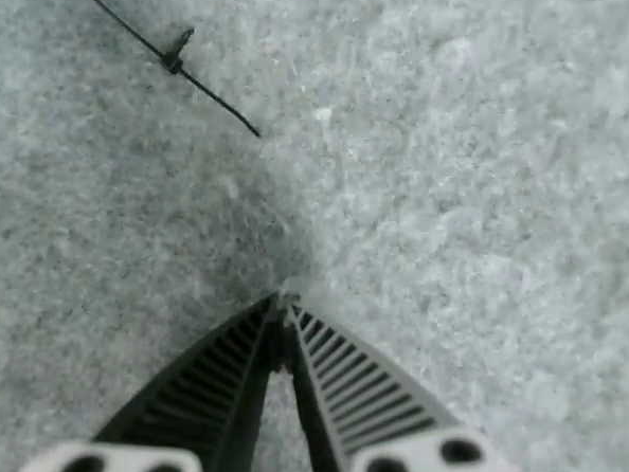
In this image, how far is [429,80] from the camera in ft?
0.44

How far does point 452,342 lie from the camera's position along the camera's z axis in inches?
5.12

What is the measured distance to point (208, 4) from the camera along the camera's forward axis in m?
0.14

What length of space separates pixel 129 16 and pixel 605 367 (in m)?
0.17

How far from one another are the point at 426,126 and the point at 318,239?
4.4 centimetres

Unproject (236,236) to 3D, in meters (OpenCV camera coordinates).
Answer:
(-0.022, 0.000, 0.134)

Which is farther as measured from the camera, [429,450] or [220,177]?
[220,177]

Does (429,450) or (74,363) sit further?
(74,363)

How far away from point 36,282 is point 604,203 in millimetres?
159

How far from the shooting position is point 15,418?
0.433ft

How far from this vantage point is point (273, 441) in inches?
5.12

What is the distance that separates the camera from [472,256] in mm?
131

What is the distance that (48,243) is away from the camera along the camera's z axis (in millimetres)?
135

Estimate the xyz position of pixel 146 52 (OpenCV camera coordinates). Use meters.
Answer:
(-0.049, -0.053, 0.139)

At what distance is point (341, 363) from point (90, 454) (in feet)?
0.16

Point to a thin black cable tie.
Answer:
(173, 59)

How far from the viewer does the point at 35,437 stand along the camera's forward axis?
0.432 feet

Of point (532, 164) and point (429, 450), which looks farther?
point (532, 164)
